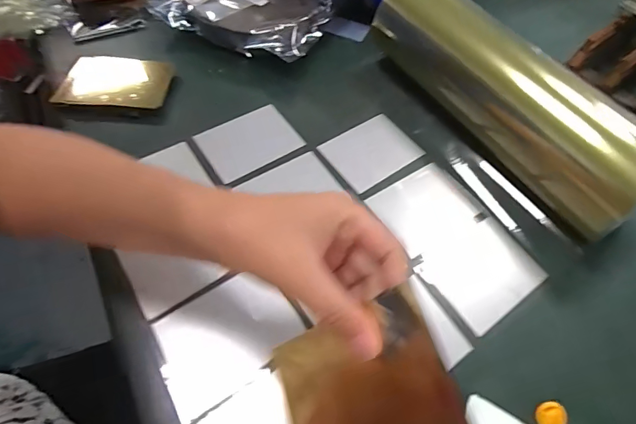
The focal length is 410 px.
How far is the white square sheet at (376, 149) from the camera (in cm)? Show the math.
Opposite edges: (337, 173), (404, 132)
Real size ~ 9.1 cm
Apparent size = sqrt((404 - 337)**2 + (173 - 132)**2) = 79 px
Distance from the camera = focal length * real size / apparent size = 410 * 9.1 / 79 = 47.2 cm
